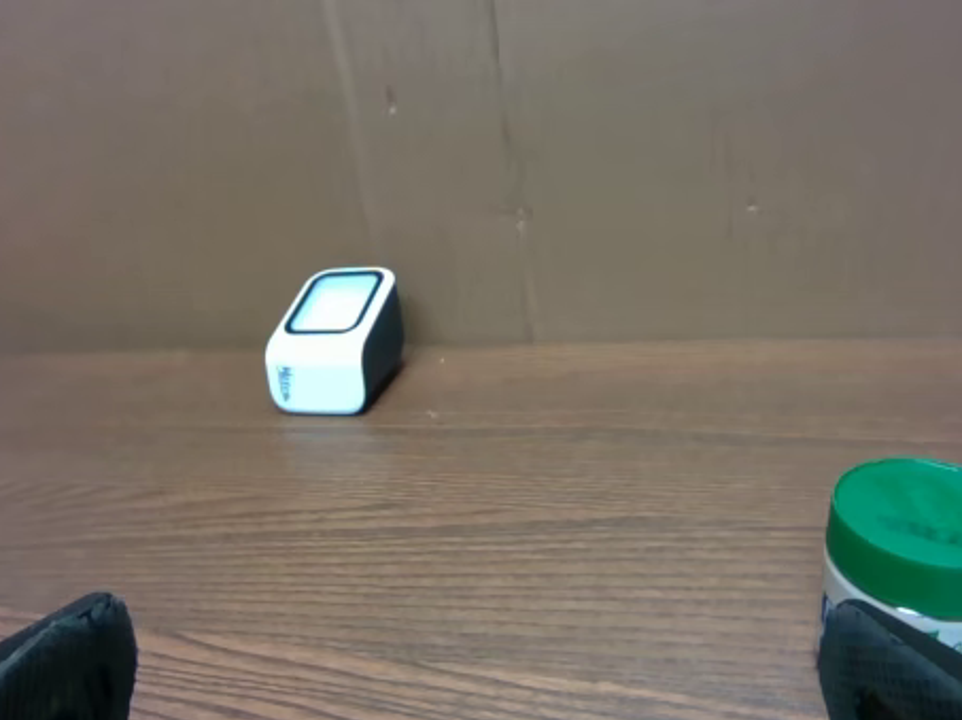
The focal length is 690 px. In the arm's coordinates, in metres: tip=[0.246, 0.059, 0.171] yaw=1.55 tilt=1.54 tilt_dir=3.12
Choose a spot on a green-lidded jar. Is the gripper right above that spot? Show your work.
Green-lidded jar: at (931, 538)
Spot straight below the gripper: below the picture
Error right in the picture ≈ 0.141 m
Error up in the picture ≈ 0.122 m
Picture right, in the arm's axes = (cos(yaw), sin(yaw)) = (cos(1.55), sin(1.55)) = (0.021, 1.000)
Picture up, in the arm's axes = (-sin(yaw), cos(yaw)) = (-1.000, 0.021)
Move = error right × picture right + error up × picture up = 0.141 × (0.021, 1.000) + 0.122 × (-1.000, 0.021) = (-0.119, 0.144) m
Target = tip + move = (0.246, 0.059) + (-0.119, 0.144) = (0.127, 0.203) m
Length of the move = √((-0.119)² + 0.144²) = 0.187 m
Lined up (within 0.02 m)? 0.187 ≥ 0.02, so no
